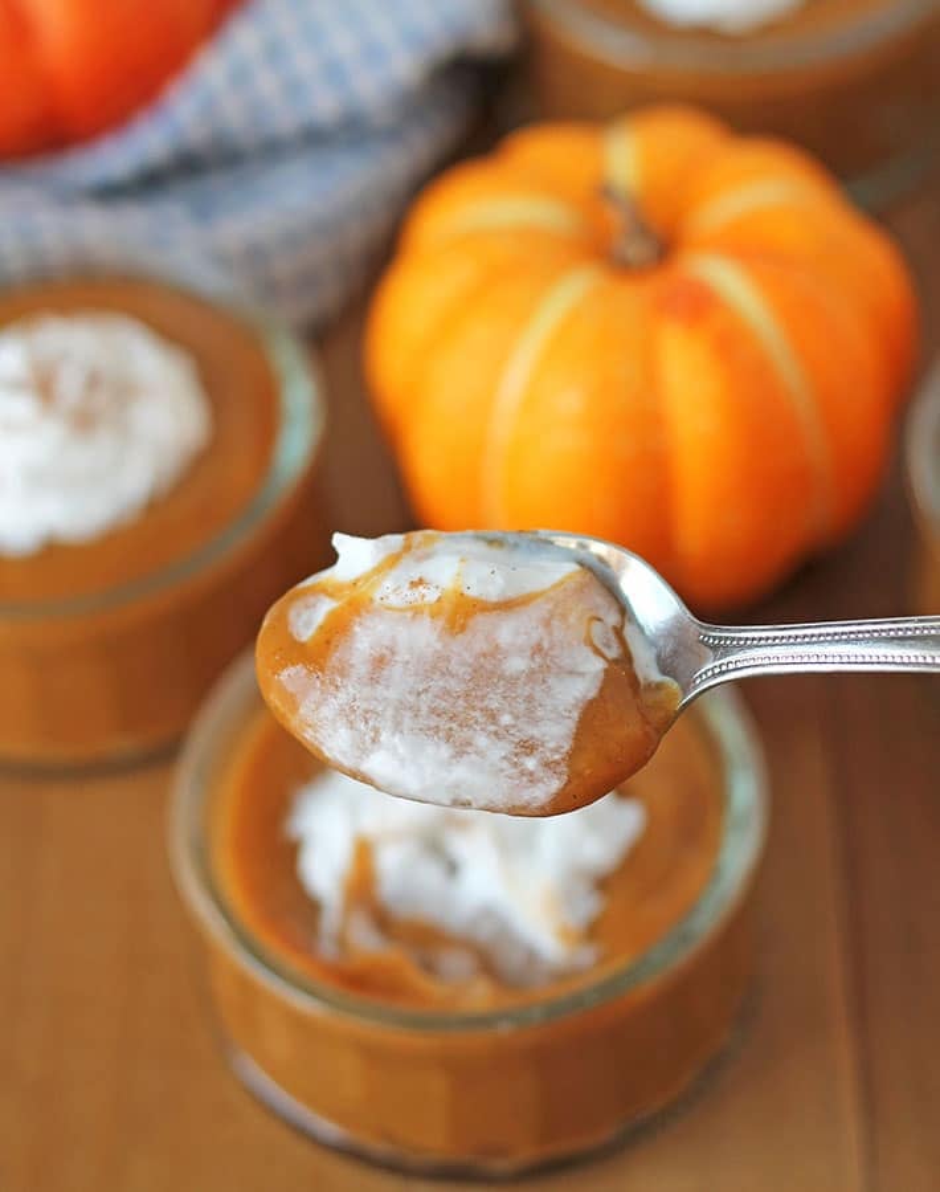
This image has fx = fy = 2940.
Operator: Please tell me the depth of the point at 249,600 as seen from the camera.
Robot: 47.6 cm.
Operator: For this image, determine the depth of the glass jar rim at 530,1013.
Robot: 39.9 cm.
Operator: Of the blurred orange pumpkin at 645,346 and the clear glass dessert jar at 478,1056, is the latter farther from the camera?
Robot: No.
Operator: Give the depth of the creamy white topping at 462,877 relative to the camera.
Robot: 42.3 cm.
